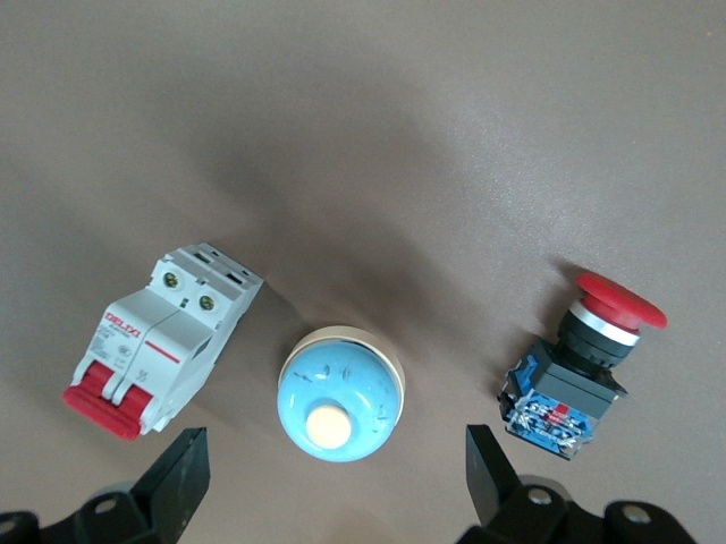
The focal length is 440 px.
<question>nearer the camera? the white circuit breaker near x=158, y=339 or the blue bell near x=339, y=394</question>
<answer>The white circuit breaker.</answer>
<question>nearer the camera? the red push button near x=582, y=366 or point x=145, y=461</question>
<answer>The red push button near x=582, y=366.</answer>
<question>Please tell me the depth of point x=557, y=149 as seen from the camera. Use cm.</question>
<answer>19.1 centimeters.</answer>
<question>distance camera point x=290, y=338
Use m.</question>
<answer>0.228 meters.</answer>
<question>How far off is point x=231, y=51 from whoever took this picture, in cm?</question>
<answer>19.7 centimeters.</answer>
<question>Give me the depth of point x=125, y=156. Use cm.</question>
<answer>21.4 centimeters.</answer>
